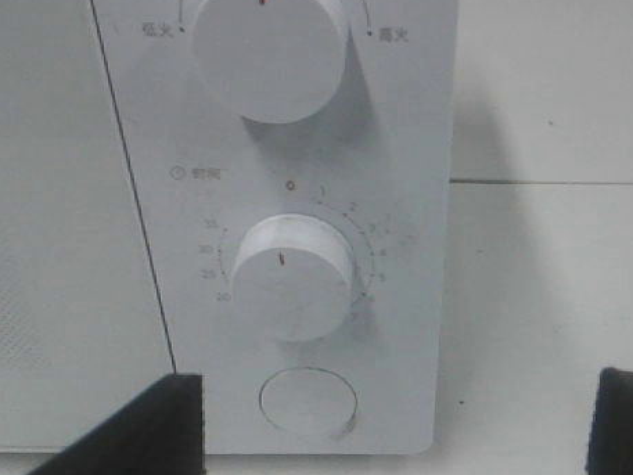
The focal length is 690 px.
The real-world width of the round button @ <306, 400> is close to 3.6 centimeters.
